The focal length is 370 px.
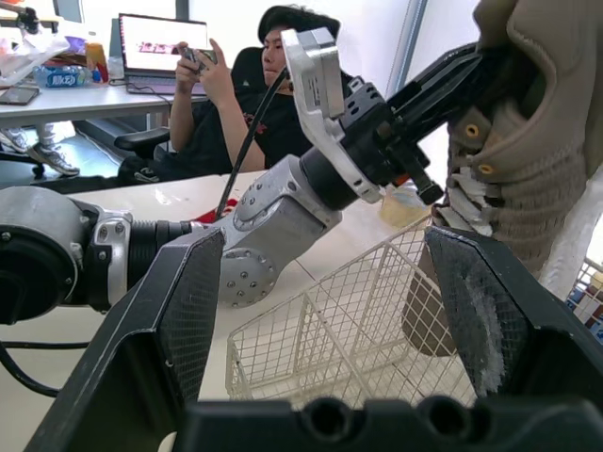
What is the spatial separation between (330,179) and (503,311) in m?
0.18

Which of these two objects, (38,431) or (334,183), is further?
(334,183)

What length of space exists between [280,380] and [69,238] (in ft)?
0.86

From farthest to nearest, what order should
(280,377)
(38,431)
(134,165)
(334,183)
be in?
1. (134,165)
2. (280,377)
3. (334,183)
4. (38,431)

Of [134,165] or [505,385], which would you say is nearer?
[505,385]

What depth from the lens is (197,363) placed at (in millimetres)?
75

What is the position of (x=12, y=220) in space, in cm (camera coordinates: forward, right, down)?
(19.7, -15.7, -0.4)

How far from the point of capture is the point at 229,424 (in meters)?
0.05

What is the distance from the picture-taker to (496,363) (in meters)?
0.07

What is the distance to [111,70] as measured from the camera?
4.483ft

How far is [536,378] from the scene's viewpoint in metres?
0.06

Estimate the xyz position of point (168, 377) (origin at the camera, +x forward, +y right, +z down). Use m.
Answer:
(0.064, -0.024, 0.026)

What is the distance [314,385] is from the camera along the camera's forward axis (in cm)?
39.1

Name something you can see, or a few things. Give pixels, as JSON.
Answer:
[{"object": "person", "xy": [246, 104]}]

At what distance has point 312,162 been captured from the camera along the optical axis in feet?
0.80

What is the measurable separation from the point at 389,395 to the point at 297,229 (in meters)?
0.25

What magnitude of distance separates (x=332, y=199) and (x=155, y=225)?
0.12 meters

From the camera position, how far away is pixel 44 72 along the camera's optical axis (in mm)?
1183
